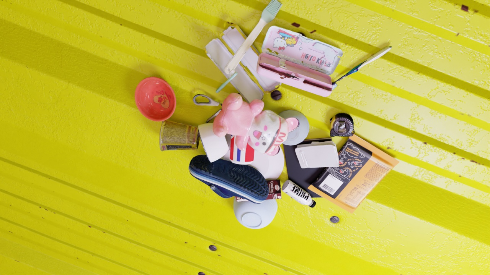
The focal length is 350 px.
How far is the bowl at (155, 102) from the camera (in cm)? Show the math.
Endpoints: (155, 77), (155, 121)
Actual span: about 12.9 cm
Span in pixels = 121 - 77 = 44 px
Depth = focal length * actual span / span in pixels = 350 * 12.9 / 44 = 102.6 cm
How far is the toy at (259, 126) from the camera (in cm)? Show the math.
Endpoints: (221, 106), (286, 139)
Actual span: about 19.3 cm
Span in pixels = sqrt((286 - 221)^2 + (139 - 106)^2) = 73 px
Depth = focal length * actual span / span in pixels = 350 * 19.3 / 73 = 92.5 cm
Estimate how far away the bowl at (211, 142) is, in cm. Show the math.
Endpoints: (206, 123), (219, 159)
Actual span: about 11.1 cm
Span in pixels = sqrt((219 - 206)^2 + (159 - 123)^2) = 38 px
Depth = focal length * actual span / span in pixels = 350 * 11.1 / 38 = 102.2 cm
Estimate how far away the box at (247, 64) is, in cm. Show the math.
Endpoints: (213, 38), (263, 98)
Actual span: about 20.2 cm
Span in pixels = sqrt((263 - 213)^2 + (98 - 38)^2) = 78 px
Depth = focal length * actual span / span in pixels = 350 * 20.2 / 78 = 90.6 cm
